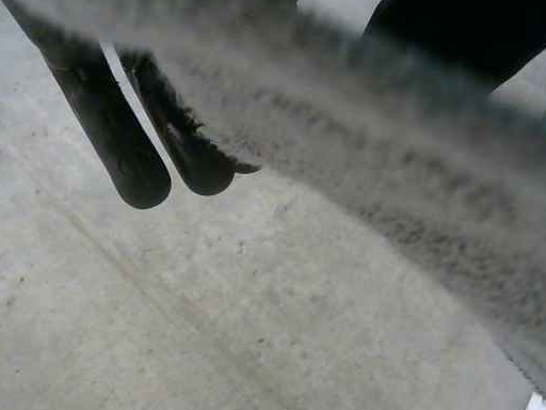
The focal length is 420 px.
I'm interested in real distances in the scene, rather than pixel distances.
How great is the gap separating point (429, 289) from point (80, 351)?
64.9 centimetres

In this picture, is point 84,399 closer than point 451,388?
Yes

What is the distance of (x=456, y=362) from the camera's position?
0.783m

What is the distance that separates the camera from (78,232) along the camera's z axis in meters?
0.755

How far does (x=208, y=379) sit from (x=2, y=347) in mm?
328

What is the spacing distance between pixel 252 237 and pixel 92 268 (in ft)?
0.981

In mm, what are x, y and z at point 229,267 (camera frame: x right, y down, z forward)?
(-81, 117, 783)

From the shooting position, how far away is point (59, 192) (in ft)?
2.578

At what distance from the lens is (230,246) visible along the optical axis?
805 millimetres

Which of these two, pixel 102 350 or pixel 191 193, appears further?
pixel 191 193

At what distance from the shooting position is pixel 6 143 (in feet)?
2.669

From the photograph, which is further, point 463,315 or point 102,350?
point 463,315

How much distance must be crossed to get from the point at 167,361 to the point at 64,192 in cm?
37.8

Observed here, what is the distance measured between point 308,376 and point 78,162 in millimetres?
599

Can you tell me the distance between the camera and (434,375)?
0.761 m

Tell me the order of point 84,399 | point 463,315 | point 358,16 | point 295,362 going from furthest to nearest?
point 358,16
point 463,315
point 295,362
point 84,399

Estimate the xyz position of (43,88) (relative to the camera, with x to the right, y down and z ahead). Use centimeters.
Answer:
(-51.1, -26.0, 89.8)

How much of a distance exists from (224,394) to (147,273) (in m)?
0.244

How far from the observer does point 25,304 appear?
0.675m

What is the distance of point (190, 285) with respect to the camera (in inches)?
29.55

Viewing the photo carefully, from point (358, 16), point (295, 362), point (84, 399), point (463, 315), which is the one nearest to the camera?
point (84, 399)

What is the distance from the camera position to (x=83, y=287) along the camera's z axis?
709mm

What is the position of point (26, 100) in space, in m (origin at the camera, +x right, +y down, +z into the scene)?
(-0.534, -0.225, 0.873)
